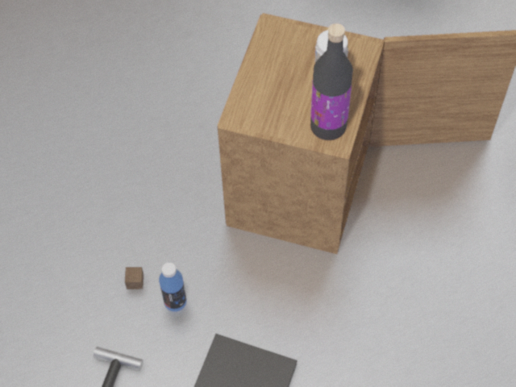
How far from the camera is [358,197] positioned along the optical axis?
242.4 cm

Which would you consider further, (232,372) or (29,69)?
(29,69)

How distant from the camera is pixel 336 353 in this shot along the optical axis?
2.214 m

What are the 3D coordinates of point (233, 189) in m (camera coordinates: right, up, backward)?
(-0.056, 0.010, -2.224)

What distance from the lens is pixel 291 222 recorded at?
2.275 meters

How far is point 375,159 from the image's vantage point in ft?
8.139

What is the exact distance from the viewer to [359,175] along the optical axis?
2.444 meters

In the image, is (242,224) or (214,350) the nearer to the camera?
(214,350)

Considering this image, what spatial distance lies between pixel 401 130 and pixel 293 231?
39.3cm

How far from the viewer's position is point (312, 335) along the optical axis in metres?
2.237

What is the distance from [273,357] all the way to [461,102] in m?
0.760

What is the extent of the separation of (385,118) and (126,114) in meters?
0.680

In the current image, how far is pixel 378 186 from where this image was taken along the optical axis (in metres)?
2.439

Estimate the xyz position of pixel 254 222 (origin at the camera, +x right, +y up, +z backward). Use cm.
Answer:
(-0.9, -7.0, -233.1)

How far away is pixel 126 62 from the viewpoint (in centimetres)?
265.2

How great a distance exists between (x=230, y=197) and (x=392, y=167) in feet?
1.503

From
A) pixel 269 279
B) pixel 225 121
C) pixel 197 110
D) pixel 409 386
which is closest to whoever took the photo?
pixel 225 121
